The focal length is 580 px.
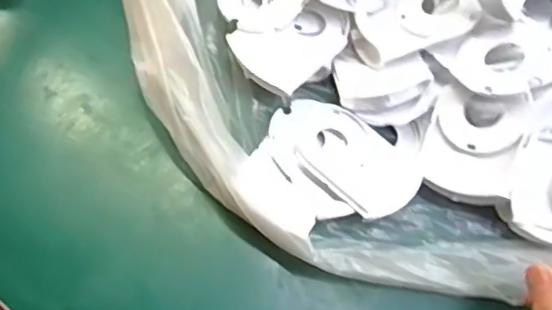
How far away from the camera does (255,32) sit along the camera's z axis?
1.338 ft

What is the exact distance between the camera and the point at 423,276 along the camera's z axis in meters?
0.365

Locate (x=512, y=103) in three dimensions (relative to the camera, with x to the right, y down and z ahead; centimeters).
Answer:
(14.5, -3.1, 38.2)

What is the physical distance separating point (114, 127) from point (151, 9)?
81 millimetres

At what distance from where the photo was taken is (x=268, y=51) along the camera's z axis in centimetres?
40.3

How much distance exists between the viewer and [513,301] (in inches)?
15.07

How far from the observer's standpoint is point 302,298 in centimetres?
35.8

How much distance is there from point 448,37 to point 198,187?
192mm

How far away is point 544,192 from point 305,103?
0.161m

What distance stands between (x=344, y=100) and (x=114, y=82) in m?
0.157

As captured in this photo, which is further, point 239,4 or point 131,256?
point 239,4

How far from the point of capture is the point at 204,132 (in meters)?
0.356

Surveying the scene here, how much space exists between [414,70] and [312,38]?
0.071m

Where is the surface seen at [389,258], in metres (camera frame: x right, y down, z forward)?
(0.069, 0.064, 0.363)

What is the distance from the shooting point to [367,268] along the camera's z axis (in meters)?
0.362

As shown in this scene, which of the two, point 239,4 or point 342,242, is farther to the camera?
point 239,4

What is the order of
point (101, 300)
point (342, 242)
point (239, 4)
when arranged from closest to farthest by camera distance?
point (101, 300), point (342, 242), point (239, 4)

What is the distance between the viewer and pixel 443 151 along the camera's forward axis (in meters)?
0.397

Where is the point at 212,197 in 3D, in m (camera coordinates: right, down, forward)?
(-0.041, 0.027, 0.371)

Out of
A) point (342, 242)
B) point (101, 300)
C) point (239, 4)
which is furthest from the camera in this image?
point (239, 4)

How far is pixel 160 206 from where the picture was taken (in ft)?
1.208

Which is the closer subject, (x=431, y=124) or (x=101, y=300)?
(x=101, y=300)

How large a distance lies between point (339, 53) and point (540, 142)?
0.461 feet
